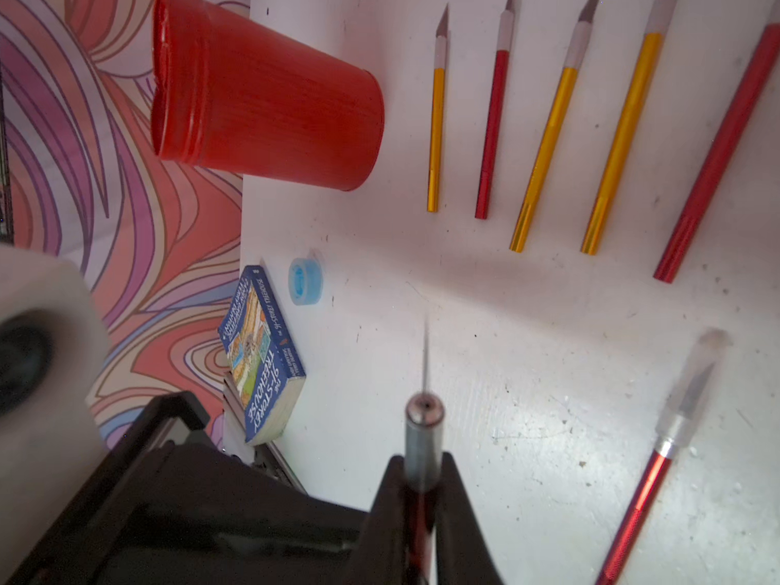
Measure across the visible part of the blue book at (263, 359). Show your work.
True size ≈ 21.8 cm
Opposite edges: (241, 274), (282, 432)
Size in pixels = √((282 - 241)² + (432 - 274)²) = 163 px
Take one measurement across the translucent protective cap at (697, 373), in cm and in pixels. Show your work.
True size ≈ 5.1 cm
Opposite edges: (670, 441), (715, 329)
Size in pixels = √((715 - 670)² + (441 - 329)²) = 121 px
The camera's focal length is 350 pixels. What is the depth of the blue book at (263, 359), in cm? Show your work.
Depth = focal length × true size / size in pixels = 350 × 21.8 / 163 = 46.8 cm
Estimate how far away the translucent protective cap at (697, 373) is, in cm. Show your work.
Depth = focal length × true size / size in pixels = 350 × 5.1 / 121 = 14.8 cm
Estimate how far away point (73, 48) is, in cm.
48.0
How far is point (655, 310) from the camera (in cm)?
16.0
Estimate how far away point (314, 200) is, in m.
0.401
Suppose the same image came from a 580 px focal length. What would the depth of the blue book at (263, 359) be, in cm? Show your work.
Depth = focal length × true size / size in pixels = 580 × 21.8 / 163 = 77.6 cm
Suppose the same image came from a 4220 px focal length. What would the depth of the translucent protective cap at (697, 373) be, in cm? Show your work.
Depth = focal length × true size / size in pixels = 4220 × 5.1 / 121 = 177.9 cm
